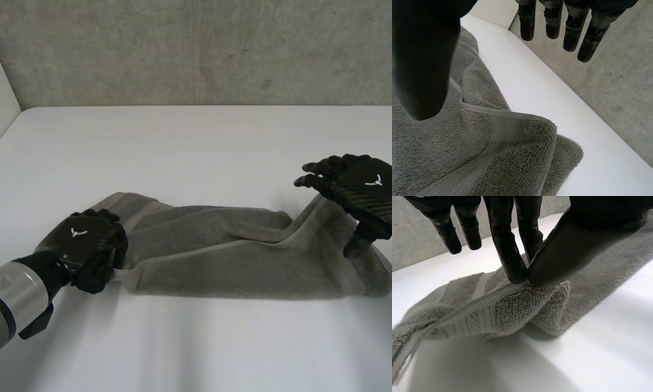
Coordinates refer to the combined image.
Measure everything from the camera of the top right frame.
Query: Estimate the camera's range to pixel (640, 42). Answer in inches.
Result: 22.0
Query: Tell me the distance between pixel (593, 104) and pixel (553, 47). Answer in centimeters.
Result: 34.2
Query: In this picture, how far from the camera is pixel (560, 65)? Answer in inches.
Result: 30.8
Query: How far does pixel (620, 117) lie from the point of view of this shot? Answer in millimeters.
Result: 600
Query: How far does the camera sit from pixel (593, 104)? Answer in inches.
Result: 26.4
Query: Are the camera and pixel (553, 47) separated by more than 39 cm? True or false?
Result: true
